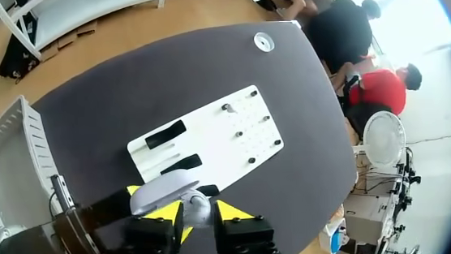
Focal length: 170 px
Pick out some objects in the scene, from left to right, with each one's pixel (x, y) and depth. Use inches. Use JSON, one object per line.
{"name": "cardboard box", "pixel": [90, 27], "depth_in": 35.9}
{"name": "white board", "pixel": [232, 135], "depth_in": 13.2}

